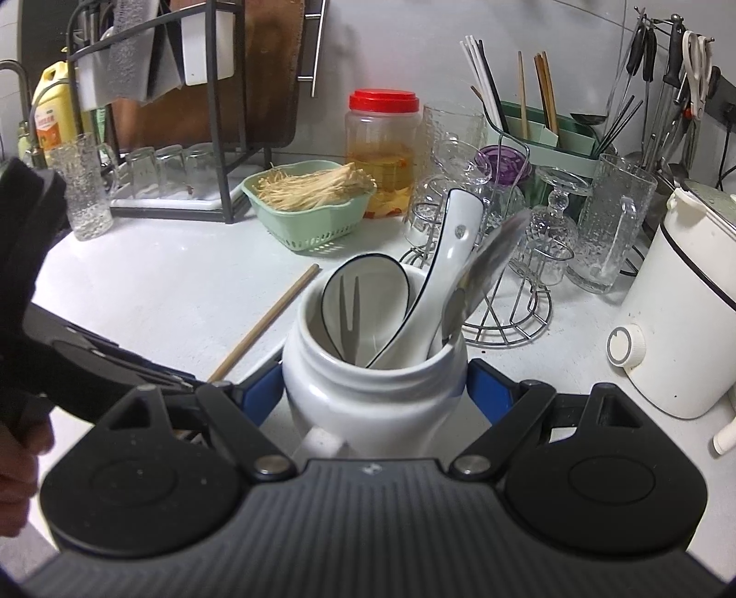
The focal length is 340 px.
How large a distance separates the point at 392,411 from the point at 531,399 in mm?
46

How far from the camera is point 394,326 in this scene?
0.467 ft

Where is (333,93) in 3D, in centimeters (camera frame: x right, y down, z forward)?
(-5.9, -28.8, 46.0)

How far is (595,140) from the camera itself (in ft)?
1.209

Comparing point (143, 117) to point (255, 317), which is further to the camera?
point (143, 117)

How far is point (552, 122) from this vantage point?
34.6 cm

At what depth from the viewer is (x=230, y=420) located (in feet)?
0.226

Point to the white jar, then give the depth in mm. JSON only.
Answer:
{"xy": [368, 396], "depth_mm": 106}

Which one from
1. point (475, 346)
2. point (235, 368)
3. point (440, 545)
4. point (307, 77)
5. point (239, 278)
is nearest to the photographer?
point (440, 545)

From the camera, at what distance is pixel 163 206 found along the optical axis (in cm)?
43.1

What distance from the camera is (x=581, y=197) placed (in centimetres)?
30.4

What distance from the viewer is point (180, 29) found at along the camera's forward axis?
0.957 feet

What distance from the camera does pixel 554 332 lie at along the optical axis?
0.995 feet

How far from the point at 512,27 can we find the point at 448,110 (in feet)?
0.596

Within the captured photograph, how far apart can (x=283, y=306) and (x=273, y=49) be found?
1.175 ft

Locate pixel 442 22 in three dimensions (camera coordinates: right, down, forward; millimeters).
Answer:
(97, -363, 365)

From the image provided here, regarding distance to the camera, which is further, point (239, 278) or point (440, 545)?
point (239, 278)

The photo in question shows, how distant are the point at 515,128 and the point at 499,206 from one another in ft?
0.512
